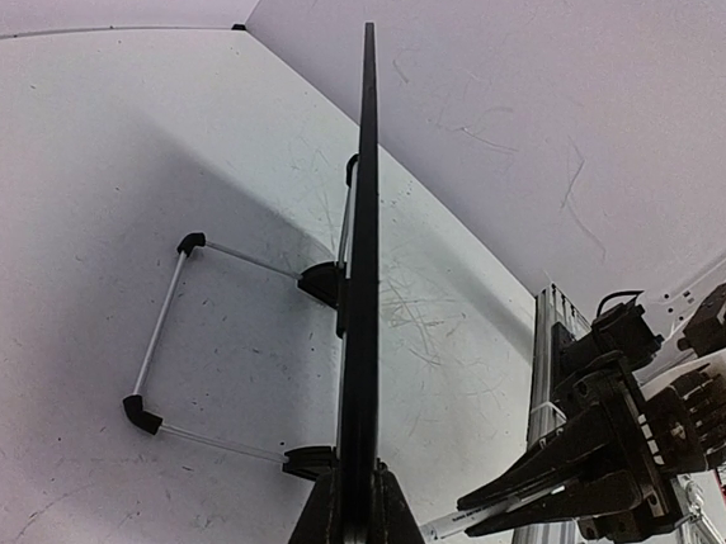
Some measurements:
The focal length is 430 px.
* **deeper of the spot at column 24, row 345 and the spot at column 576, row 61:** The spot at column 576, row 61
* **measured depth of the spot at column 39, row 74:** 0.313 meters
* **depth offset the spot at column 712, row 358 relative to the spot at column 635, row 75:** -0.411 meters
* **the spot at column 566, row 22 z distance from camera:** 0.536 meters
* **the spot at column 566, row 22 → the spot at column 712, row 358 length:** 0.620 meters
